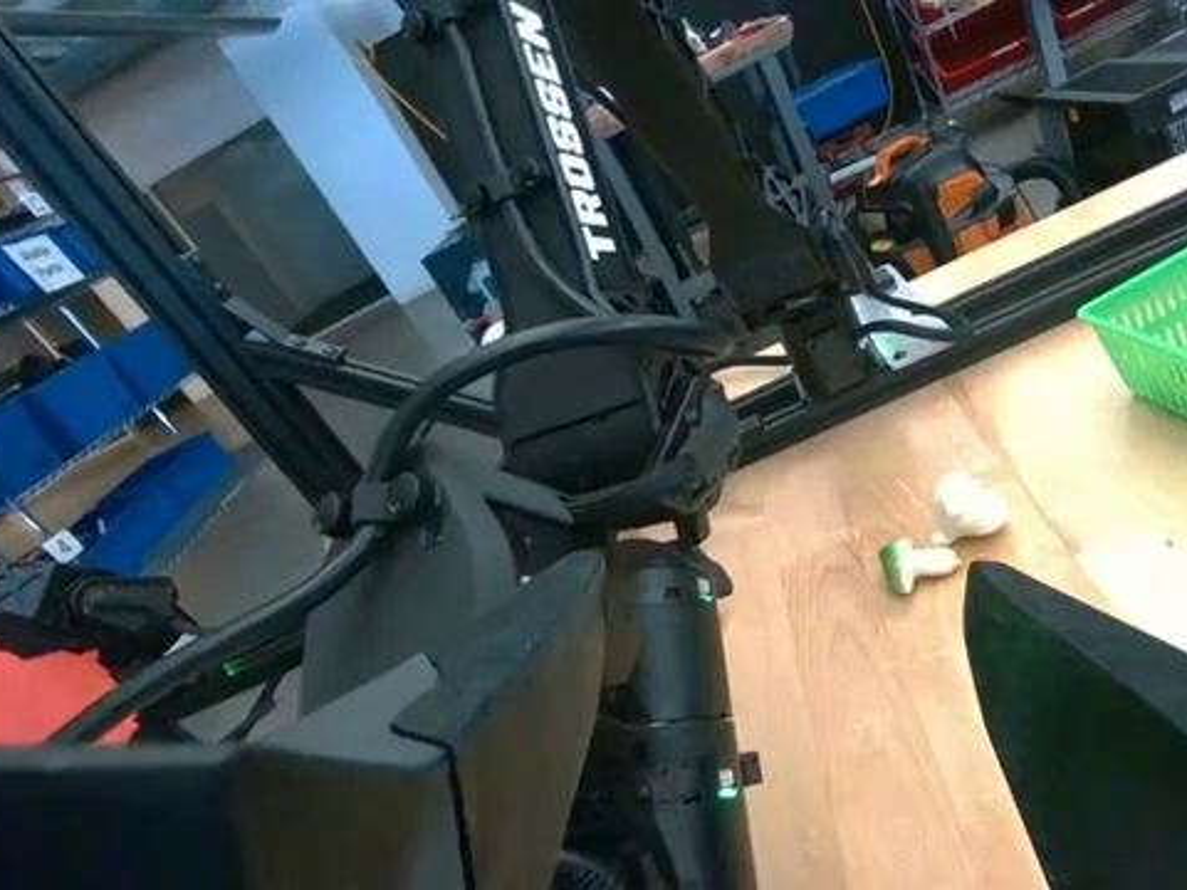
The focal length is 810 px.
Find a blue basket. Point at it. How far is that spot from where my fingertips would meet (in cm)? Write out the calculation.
Where the fingertips would meet: pixel (793, 585), depth ≈ 10.9 cm
Blue basket: pixel (85, 404), depth ≈ 325.1 cm
Ahead = object depth − fingertip depth = 325.1 − 10.9 = 314.2 cm
Right of the fingertips ≈ -258.4 cm
Down from the fingertips ≈ -19.8 cm
Distance = √(ahead² + right² + down²) = √(314.2² + (-258.4)² + (-19.8)²) = 407.3 cm
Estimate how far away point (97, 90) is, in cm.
415.4
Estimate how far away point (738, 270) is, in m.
0.503
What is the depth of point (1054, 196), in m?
2.219
